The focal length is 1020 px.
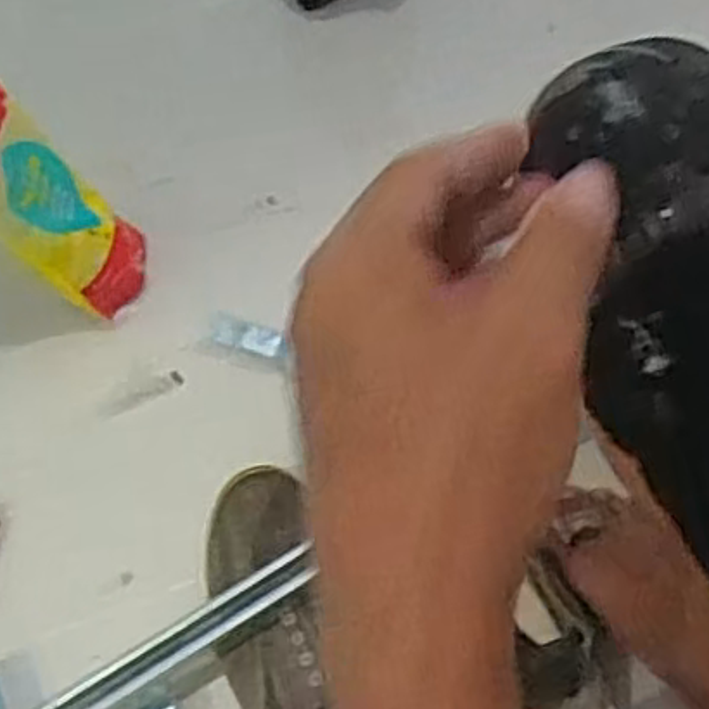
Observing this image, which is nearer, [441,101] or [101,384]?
[101,384]

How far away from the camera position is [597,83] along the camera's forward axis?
466 millimetres

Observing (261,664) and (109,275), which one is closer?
(261,664)

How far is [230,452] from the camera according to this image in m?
0.85

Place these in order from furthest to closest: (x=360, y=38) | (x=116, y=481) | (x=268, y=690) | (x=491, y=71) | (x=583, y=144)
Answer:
(x=491, y=71), (x=360, y=38), (x=116, y=481), (x=268, y=690), (x=583, y=144)

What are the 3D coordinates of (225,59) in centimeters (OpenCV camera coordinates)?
(-14.9, -34.2, 116.4)

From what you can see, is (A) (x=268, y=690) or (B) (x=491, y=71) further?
(B) (x=491, y=71)

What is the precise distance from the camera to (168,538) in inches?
32.12

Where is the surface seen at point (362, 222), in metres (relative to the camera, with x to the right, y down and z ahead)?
(0.002, -0.037, 0.279)

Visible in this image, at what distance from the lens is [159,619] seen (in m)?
0.79

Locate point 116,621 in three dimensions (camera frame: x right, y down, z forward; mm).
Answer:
(-177, 198, 784)

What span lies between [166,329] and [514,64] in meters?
0.66

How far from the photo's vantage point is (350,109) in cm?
126.3

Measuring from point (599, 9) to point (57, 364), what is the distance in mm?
847

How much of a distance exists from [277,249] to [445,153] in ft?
2.20

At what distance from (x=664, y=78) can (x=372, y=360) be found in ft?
0.94

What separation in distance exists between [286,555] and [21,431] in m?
0.26

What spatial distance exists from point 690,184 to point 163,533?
0.52 metres

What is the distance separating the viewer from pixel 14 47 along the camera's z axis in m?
1.26

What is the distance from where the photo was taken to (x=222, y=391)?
2.851 ft

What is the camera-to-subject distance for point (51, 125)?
1.34 meters

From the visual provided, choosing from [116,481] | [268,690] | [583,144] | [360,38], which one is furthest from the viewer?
[360,38]

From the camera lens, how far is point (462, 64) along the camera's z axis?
50.63 inches
